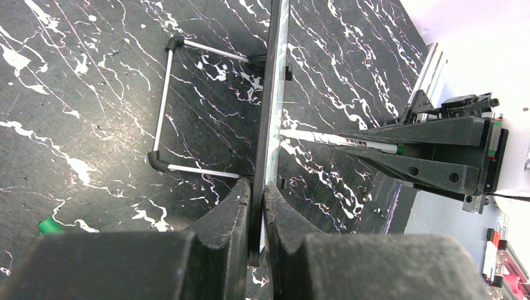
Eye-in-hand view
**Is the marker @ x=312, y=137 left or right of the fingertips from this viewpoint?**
right

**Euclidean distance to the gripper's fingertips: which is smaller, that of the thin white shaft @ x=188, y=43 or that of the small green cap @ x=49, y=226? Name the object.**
the small green cap

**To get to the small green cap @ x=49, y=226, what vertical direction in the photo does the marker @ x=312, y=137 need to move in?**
down

